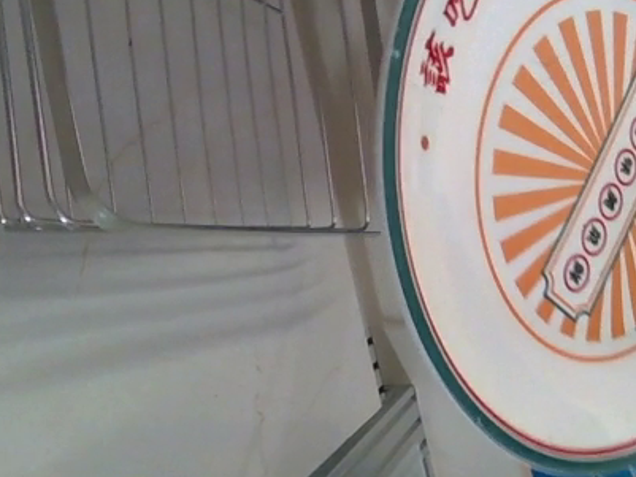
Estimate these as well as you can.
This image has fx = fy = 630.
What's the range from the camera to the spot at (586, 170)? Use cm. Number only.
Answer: 18.1
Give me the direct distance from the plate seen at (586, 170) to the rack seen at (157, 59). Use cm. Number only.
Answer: 36.5
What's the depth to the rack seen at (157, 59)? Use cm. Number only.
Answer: 47.1
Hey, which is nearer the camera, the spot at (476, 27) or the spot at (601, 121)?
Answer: spot at (476, 27)
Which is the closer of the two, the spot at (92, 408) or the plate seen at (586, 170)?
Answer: plate seen at (586, 170)
